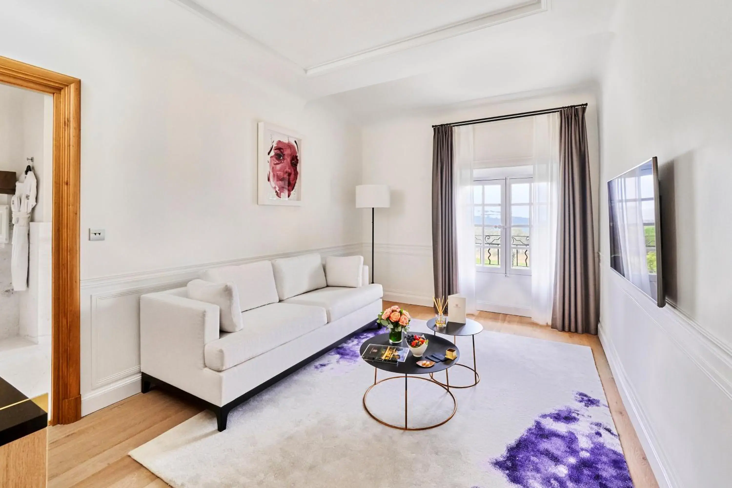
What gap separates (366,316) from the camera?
152 inches

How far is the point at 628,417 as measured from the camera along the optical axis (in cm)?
227

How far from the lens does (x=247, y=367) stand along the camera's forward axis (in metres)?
2.33

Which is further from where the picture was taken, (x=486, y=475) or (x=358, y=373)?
(x=358, y=373)

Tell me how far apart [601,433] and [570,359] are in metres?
1.22

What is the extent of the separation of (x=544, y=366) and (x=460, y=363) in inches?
28.1

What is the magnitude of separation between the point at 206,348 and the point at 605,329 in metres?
3.61

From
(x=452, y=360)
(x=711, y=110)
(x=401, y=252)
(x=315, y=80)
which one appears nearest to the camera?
(x=711, y=110)

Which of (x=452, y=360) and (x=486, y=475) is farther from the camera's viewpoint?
(x=452, y=360)

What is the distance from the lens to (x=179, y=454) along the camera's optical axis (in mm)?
1937

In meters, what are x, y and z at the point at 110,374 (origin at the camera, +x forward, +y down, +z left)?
(2.52, 0.92, 1.81)

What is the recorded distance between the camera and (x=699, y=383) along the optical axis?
4.32 ft

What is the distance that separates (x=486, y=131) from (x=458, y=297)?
2687 mm

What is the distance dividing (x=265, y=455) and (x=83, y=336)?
1.52 m

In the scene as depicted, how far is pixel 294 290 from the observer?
3656 mm

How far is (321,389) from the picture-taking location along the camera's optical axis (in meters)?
2.65

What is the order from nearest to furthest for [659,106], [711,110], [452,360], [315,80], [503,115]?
[711,110]
[659,106]
[452,360]
[315,80]
[503,115]

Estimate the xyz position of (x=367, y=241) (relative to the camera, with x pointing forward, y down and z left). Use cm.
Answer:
(568, -4, -2)

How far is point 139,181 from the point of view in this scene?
267cm

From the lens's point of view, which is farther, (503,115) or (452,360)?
(503,115)

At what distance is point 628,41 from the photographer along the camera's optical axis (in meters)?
2.33

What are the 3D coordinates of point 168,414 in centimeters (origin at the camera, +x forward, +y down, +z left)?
(237, 114, 132)

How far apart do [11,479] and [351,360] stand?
8.88 ft
